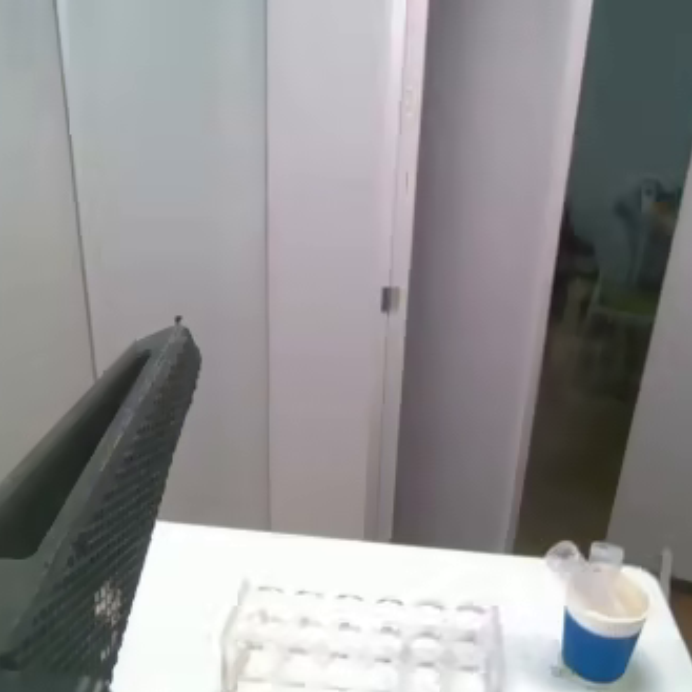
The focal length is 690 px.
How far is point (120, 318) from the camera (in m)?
1.491
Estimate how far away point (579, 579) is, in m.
0.632
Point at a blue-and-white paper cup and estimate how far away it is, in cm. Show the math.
Location: (600, 638)
Edges: (563, 623), (641, 631)
Span in the image = √((641 − 563)² + (631 − 623)²) = 78 px
Actual span ≈ 6.6 cm
Depth = focal length × actual span / span in the image = 690 × 6.6 / 78 = 58.4 cm
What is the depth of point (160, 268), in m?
1.445
